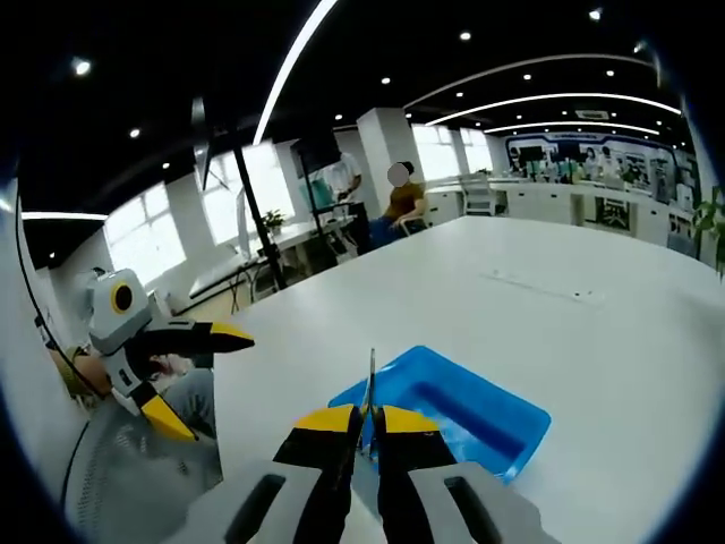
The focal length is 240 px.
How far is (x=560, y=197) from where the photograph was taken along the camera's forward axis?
164.1cm

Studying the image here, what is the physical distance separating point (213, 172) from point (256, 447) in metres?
4.613

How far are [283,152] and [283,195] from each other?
89.1 cm

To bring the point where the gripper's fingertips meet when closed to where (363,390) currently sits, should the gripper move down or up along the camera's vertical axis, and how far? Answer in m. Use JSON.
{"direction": "down", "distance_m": 0.039}

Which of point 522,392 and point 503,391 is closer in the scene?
point 503,391

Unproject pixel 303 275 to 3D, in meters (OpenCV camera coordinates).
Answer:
(-0.729, -0.164, 2.716)

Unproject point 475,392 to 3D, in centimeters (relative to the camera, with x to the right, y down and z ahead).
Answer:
(10.3, 9.7, 19.4)

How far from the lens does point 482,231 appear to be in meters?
0.786

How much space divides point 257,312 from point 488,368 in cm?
57.3

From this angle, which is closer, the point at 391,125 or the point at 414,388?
the point at 414,388

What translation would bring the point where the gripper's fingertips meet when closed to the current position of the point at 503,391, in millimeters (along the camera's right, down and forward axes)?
(114, 25, 42)

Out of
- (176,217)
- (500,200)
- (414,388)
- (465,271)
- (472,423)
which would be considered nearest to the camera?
(472,423)

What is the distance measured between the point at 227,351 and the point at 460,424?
0.802 ft

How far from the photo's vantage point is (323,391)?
11.70 inches

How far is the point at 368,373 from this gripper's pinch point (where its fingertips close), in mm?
193

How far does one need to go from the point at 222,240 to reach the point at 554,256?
4.553 m

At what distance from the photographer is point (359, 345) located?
37.8 cm

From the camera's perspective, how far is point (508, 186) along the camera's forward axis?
2135 mm

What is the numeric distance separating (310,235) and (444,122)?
198.87 inches

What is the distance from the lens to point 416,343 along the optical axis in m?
0.344

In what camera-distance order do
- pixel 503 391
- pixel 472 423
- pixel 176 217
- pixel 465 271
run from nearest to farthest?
pixel 503 391 → pixel 472 423 → pixel 465 271 → pixel 176 217

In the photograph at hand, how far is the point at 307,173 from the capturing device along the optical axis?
1.784 meters

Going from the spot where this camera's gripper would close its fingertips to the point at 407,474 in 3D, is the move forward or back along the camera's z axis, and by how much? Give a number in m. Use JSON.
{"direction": "back", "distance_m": 0.074}

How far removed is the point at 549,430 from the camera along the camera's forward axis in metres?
0.153

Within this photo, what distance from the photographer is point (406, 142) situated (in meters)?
3.596

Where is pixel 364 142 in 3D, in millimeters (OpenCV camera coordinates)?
(-30, -2722, 3807)

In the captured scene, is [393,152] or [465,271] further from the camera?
[393,152]
